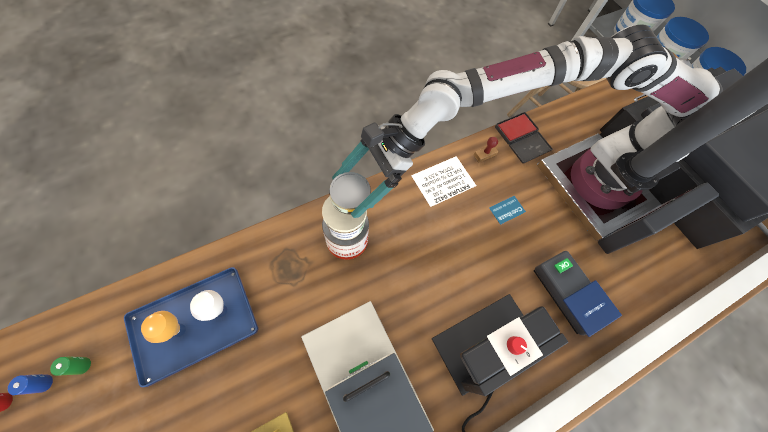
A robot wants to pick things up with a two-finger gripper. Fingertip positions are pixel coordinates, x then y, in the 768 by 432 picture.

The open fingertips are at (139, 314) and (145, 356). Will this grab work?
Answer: No

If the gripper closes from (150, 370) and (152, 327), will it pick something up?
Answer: No

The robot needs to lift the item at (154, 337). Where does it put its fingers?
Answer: [[154, 348], [171, 306]]

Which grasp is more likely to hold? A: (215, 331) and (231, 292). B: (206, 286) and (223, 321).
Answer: B

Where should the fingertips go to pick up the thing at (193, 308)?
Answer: [[198, 325], [219, 287]]

